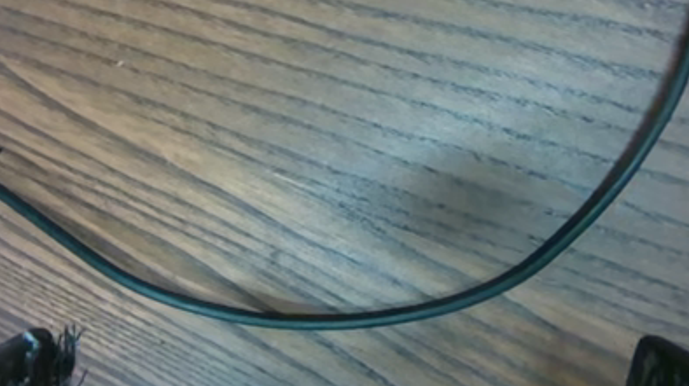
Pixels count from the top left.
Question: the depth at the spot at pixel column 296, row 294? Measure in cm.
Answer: about 16.6 cm

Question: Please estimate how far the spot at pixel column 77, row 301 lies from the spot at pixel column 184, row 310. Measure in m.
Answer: about 0.040 m

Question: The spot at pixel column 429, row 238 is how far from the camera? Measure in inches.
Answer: about 6.3 in

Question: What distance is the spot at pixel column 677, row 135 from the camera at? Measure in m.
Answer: about 0.149 m

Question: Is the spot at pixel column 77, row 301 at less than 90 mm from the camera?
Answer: no

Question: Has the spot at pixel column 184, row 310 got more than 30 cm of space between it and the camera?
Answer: no

